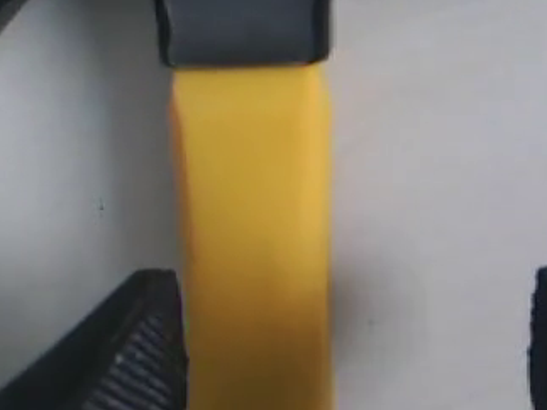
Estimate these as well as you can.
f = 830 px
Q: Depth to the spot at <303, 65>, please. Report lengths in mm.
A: 124mm.
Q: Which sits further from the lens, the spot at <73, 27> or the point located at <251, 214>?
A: The spot at <73, 27>.
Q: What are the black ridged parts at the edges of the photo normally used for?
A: Gripping objects
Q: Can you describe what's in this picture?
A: A blurry close-up shows a long yellow block-like object with a dark grey piece at its top end, against a pale surface, with dark gripper parts at the lower left and right edges.
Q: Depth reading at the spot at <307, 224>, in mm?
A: 132mm.
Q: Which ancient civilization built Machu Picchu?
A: The Inca
